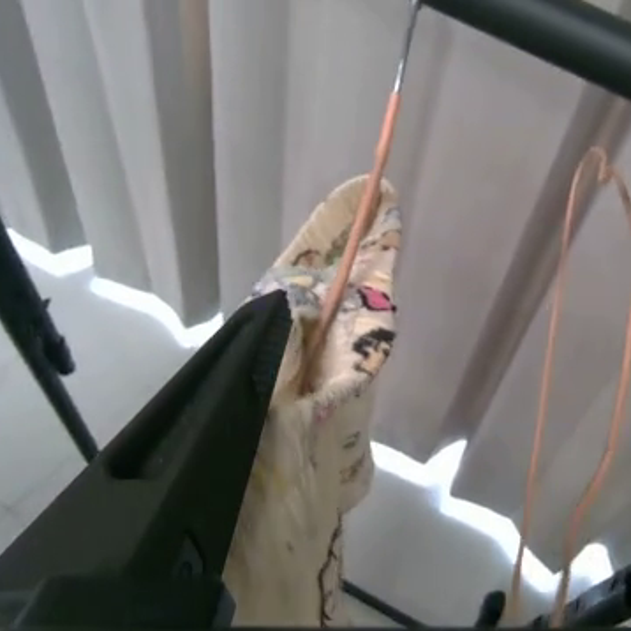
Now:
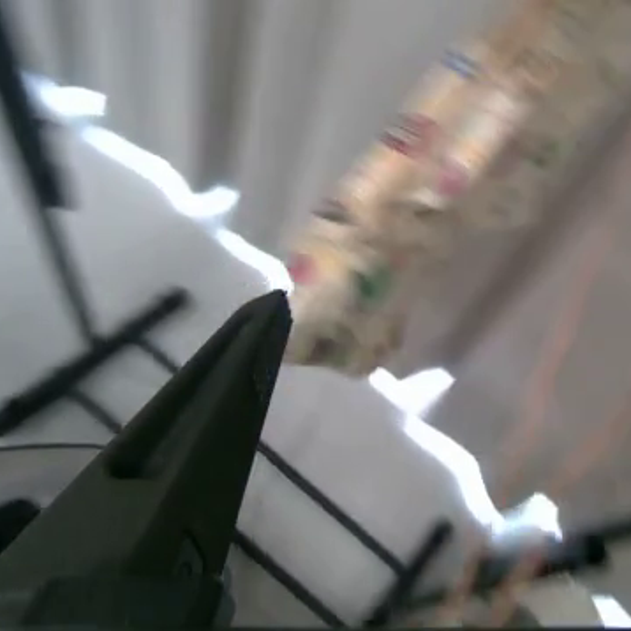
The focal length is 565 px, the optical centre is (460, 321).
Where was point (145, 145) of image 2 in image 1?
[137, 288]
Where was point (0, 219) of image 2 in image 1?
[12, 388]
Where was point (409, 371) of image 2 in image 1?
[431, 450]
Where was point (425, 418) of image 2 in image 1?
[454, 492]
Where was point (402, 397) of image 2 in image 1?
[430, 477]
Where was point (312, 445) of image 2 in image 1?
[349, 543]
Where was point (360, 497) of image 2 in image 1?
[407, 587]
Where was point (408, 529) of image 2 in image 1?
[461, 609]
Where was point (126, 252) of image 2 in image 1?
[135, 394]
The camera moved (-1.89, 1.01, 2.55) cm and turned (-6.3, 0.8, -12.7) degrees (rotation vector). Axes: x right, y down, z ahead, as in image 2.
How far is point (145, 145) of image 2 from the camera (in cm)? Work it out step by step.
Match in image 1: (137, 288)
Lens distortion: small
Corrected for the turn = (137, 288) rotated by (6.3, -0.8, 12.7) degrees = (143, 151)
Parallax in y = 151 − 145 = 6 px, too small to triangulate
Depth ≈ 120.0 cm
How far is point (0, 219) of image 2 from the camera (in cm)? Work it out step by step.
Match in image 1: (12, 388)
Lens distortion: too large to triangulate
Depth ≈ 106.2 cm
